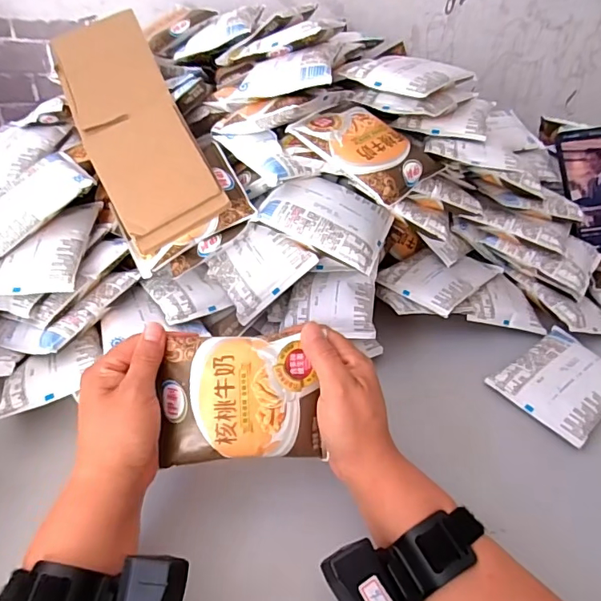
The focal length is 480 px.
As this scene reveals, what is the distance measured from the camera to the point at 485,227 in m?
0.565

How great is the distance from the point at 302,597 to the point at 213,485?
113 millimetres

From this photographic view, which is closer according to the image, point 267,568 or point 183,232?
point 267,568

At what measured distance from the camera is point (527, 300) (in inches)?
22.41

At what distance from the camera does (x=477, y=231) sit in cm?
58.1

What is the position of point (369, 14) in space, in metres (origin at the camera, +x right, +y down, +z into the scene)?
(0.112, -0.467, 0.780)

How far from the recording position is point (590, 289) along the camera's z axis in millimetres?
596

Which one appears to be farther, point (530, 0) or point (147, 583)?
point (530, 0)

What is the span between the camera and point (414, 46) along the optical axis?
82.1 centimetres

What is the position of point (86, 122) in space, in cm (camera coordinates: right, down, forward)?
(-22.6, -18.8, 50.5)

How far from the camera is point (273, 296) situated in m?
0.481

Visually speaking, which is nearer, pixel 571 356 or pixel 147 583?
pixel 147 583

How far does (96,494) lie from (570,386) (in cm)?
43.5

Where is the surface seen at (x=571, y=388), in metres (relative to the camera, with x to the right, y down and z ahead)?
(0.269, 0.087, 0.474)

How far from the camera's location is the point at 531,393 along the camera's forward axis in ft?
1.557

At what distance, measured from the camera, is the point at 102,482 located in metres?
0.306

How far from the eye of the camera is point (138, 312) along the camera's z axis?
49.1 cm

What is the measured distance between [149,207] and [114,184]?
47 millimetres

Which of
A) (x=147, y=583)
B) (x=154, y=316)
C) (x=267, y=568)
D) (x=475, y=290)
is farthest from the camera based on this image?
(x=475, y=290)

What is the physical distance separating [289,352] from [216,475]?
5.34 inches

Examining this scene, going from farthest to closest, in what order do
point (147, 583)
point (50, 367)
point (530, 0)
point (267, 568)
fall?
point (530, 0)
point (50, 367)
point (267, 568)
point (147, 583)

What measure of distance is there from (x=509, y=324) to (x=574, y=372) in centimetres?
8.5

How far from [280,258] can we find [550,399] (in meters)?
0.297
